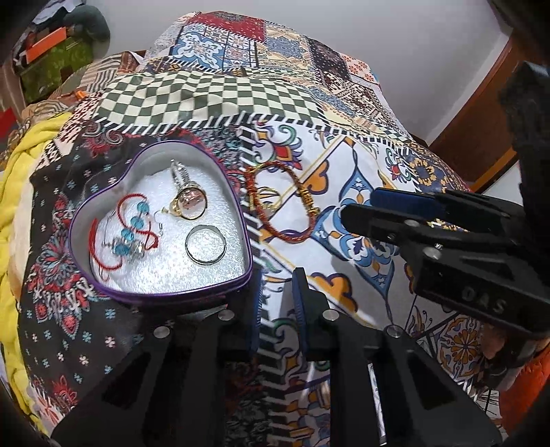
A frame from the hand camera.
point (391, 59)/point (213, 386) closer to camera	Point (213, 386)
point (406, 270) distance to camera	6.4 inches
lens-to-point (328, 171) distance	6.8 inches
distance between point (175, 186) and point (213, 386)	4.2 inches
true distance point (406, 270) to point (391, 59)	67.4 inches
